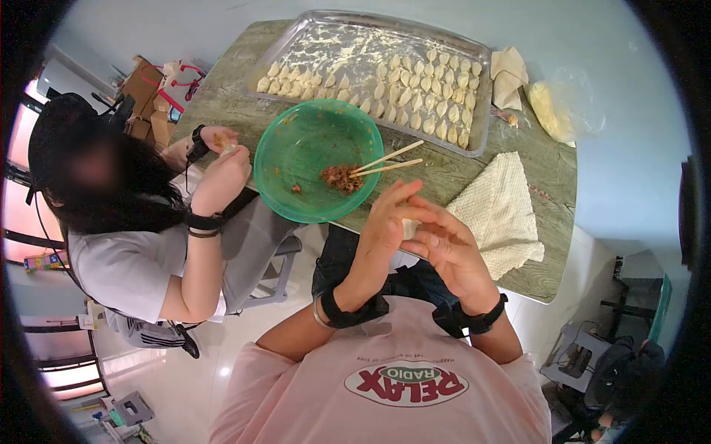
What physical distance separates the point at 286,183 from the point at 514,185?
49.0 cm

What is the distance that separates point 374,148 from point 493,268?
326 mm

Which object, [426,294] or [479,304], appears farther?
[426,294]

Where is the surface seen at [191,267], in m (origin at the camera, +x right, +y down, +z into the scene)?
(-0.258, 0.088, 0.294)

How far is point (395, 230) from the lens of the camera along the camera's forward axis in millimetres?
219

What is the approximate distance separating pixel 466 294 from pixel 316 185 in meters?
0.339

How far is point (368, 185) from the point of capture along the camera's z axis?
37.5 centimetres

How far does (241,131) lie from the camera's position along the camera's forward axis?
0.509 meters

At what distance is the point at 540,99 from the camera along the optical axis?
386 millimetres

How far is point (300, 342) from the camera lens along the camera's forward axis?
0.877 ft

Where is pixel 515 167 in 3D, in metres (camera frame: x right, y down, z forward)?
(0.368, -0.103, 0.405)

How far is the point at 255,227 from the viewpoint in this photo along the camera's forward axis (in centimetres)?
61.0

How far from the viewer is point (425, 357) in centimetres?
22.3

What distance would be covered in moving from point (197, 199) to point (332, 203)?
252 mm

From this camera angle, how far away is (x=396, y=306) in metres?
0.363

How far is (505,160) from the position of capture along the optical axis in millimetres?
407

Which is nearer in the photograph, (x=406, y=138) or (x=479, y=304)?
(x=479, y=304)

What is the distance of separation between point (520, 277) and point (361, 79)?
58.3 cm

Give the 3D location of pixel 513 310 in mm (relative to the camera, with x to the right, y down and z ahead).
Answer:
(985, 587, 1023)

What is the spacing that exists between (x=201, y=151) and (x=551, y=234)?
2.860ft
